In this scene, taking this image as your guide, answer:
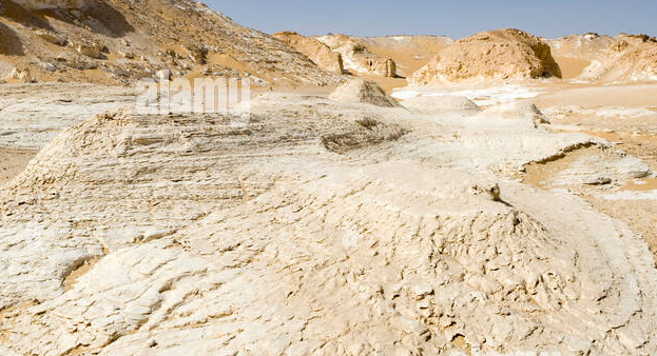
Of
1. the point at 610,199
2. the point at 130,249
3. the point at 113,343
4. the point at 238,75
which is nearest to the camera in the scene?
the point at 113,343

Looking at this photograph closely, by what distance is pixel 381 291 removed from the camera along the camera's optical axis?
3.76 metres

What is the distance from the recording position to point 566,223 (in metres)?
5.32

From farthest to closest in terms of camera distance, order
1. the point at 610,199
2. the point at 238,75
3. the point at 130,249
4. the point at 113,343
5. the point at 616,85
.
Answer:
the point at 238,75 > the point at 616,85 > the point at 610,199 > the point at 130,249 > the point at 113,343

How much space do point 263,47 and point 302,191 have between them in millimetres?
42384

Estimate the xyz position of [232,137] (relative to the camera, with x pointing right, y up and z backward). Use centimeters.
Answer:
(-104, 43, -573)

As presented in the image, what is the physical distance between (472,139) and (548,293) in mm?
7098

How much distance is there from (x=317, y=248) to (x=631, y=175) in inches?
319

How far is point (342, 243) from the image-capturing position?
14.1 ft

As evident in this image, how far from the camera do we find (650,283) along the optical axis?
170 inches

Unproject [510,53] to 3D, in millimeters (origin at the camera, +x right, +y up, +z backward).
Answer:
(9544, 7024, -33550)

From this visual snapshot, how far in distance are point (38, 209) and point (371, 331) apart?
311 centimetres

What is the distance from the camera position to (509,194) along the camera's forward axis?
6.31m

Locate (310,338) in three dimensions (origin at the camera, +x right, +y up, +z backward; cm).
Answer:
(-14, -93, -333)

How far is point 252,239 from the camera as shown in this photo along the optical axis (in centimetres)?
439

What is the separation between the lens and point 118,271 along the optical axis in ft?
13.1

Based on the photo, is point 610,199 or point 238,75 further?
point 238,75

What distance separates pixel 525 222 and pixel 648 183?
22.9ft

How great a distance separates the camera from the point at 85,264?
422cm

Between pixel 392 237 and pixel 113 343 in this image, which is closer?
pixel 113 343

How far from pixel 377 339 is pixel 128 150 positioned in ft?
9.85

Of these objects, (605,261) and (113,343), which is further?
(605,261)

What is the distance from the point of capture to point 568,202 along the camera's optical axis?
20.7 feet
